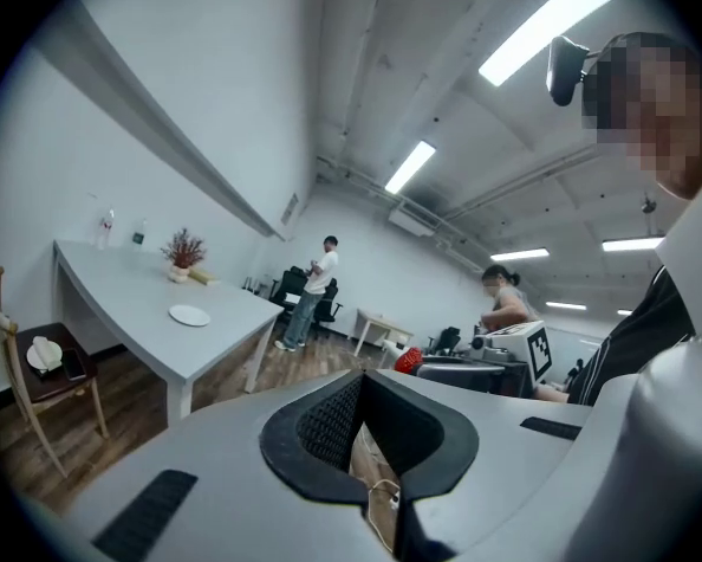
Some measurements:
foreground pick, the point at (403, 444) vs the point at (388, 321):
point at (403, 444)
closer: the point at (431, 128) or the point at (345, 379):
point at (345, 379)
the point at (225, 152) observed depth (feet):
3
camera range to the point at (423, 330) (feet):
13
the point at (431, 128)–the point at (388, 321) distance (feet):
11
